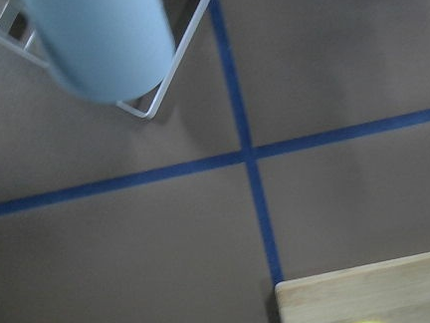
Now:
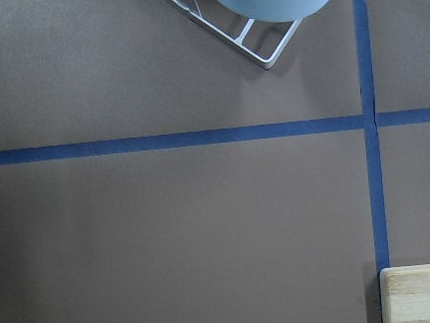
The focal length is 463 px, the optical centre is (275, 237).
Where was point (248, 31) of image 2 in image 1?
hidden
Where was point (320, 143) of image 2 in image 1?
[207, 179]
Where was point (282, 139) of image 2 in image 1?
[173, 180]
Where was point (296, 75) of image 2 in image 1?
[178, 122]
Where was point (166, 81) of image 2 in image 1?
[63, 141]
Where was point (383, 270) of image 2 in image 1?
[276, 285]
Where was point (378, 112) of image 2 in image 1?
[255, 146]
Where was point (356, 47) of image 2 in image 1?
[228, 90]
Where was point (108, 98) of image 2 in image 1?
[14, 162]
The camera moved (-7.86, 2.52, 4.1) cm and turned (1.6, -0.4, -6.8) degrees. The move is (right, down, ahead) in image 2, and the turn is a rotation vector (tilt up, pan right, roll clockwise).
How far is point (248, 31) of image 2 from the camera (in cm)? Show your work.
Same point in image 1: hidden, so can't triangulate
Estimated depth ≈ 32.5 cm
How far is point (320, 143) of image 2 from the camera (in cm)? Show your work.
Same point in image 1: (207, 179)
Lens distortion: small
Corrected for the turn = (207, 179) rotated by (-1.6, 0.4, 6.8) degrees = (217, 185)
Disparity in x = 217 - 320 = -103 px
Pixels from centre = 217 - 275 = -58 px
Depth = (focal length * move right - pixels from centre * move ahead) / disparity = (463 * (-7.86) - (-58) * 4.1) / (-103) = (-3639.18 - (-237.8)) / (-103) = -3401.38 / (-103) = 33.0 cm
